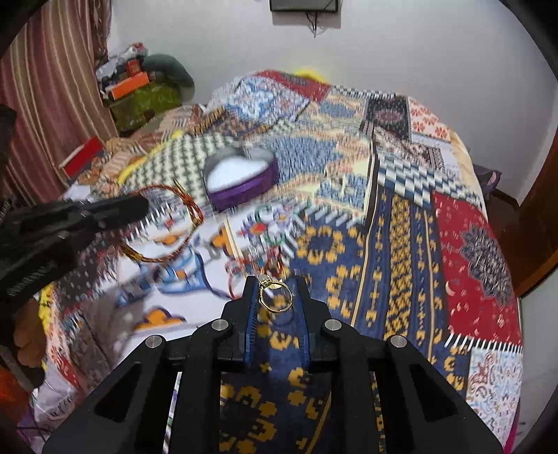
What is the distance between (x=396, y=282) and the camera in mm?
147

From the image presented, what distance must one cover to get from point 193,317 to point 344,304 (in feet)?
0.34

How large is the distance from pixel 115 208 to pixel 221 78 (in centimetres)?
162.6

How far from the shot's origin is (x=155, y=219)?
0.850ft

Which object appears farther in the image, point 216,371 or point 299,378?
point 299,378

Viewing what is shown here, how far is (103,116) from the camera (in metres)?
1.15

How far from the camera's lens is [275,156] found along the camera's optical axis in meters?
0.26

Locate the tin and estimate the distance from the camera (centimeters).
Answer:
[241, 178], 25.7 centimeters

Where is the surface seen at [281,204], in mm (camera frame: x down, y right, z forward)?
(-25, 9, 207)

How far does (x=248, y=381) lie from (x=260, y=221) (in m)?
0.14

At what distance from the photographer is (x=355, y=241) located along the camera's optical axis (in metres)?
0.18

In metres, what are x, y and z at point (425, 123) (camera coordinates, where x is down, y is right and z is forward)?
(-0.314, 0.450, 0.452)

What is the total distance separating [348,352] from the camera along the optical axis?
6.2 cm

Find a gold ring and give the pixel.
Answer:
(277, 297)

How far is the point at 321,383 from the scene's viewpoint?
0.09 metres

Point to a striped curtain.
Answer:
(45, 87)

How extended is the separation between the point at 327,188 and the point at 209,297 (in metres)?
0.16

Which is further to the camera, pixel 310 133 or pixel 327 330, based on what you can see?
pixel 310 133

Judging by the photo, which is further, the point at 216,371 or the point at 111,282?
the point at 111,282

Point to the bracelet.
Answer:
(167,223)

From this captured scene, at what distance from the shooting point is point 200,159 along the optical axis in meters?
0.34
